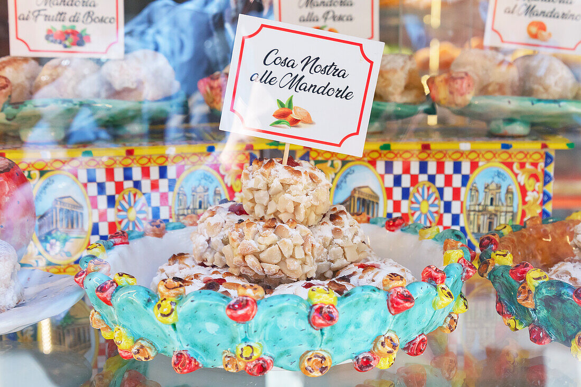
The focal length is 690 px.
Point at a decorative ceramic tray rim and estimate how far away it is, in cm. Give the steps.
Pixel: (273, 319)
Edges: (93, 322), (465, 310)
Size in pixels = √((465 − 93)² + (322 − 310)²) = 372 px
Real size ≈ 25.5 cm
Depth = focal length × real size / size in pixels = 690 × 25.5 / 372 = 47.3 cm
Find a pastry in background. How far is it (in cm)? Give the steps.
Pixel: (140, 76)
Edges: (103, 76), (175, 76)
Size in pixels = 175 − 103 = 72 px
Real size ≈ 7.4 cm
Depth = focal length × real size / size in pixels = 690 × 7.4 / 72 = 70.9 cm
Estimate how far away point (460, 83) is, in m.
0.73
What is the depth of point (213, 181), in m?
0.78
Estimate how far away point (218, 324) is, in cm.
46.0
